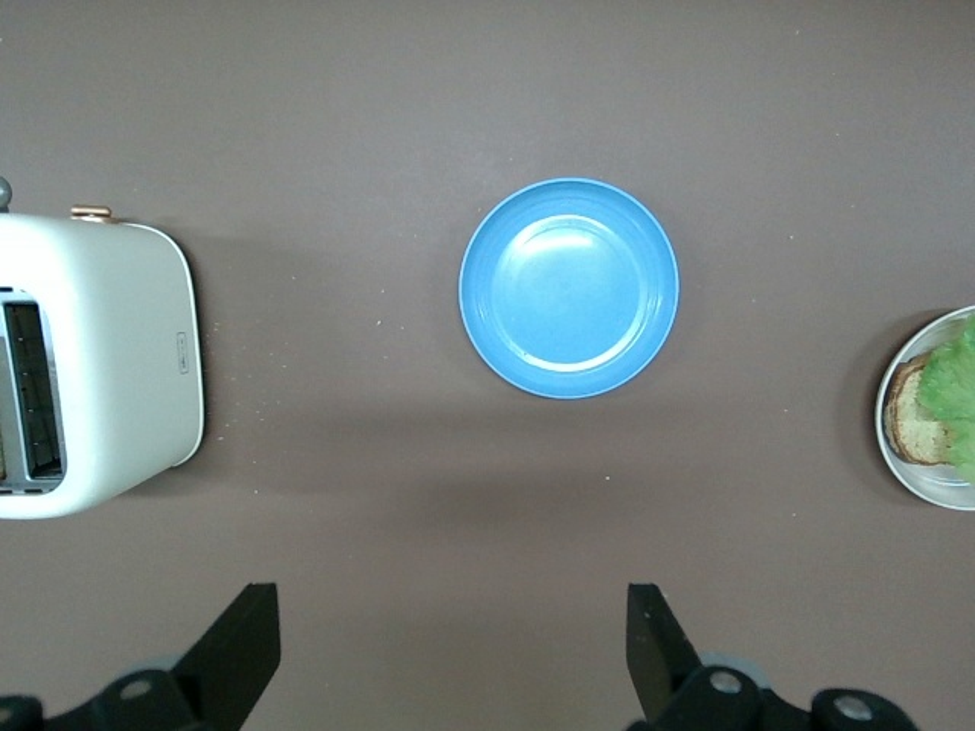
The lateral offset of the toaster at (99, 338) from the gripper fingertips is 27.4 centimetres left.
Taken left-right from the claw, the blue plate at (570, 282) is located 8.2 centimetres right.
Seen from the camera, the toaster at (99, 338) lies at a depth of 42.3 centimetres.
Measured along the approach axis, the fingertips are short of the blue plate at (570, 282) by 39.3 centimetres.
